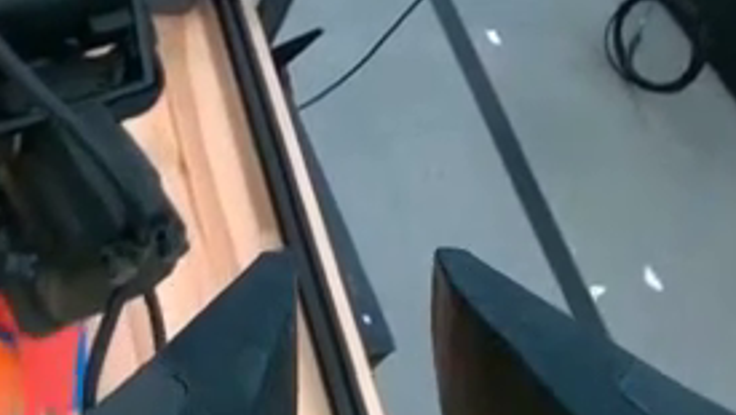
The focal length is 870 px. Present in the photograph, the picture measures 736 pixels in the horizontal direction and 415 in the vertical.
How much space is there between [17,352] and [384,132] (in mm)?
1505

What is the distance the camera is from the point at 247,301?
89 millimetres

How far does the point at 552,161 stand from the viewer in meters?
2.15

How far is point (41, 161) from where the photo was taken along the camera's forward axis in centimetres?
33.2

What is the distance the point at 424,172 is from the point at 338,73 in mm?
309

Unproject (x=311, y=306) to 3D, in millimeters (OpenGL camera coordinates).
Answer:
(-45, -75, -670)

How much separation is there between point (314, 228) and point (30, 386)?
26.5 cm

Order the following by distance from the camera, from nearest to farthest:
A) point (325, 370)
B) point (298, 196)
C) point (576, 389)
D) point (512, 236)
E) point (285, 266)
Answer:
point (576, 389)
point (285, 266)
point (325, 370)
point (298, 196)
point (512, 236)

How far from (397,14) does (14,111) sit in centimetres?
196.4

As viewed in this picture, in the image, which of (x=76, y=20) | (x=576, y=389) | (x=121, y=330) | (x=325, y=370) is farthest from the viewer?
(x=325, y=370)

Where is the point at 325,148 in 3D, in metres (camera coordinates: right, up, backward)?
(-0.096, 0.129, -1.875)

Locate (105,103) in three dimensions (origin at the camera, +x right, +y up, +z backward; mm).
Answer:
(-107, 43, -343)

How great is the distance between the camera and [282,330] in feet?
0.27

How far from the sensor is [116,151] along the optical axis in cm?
33.0

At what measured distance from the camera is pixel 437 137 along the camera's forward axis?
80.21 inches

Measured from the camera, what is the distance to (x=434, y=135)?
203.9 cm

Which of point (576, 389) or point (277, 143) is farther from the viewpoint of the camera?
point (277, 143)

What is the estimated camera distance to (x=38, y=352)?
513mm

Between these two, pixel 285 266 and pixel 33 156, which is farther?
pixel 33 156

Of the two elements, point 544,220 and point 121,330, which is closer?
point 121,330

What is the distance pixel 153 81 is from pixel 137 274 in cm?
8.2

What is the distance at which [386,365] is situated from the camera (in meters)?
1.67

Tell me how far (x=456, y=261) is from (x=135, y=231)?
0.25m
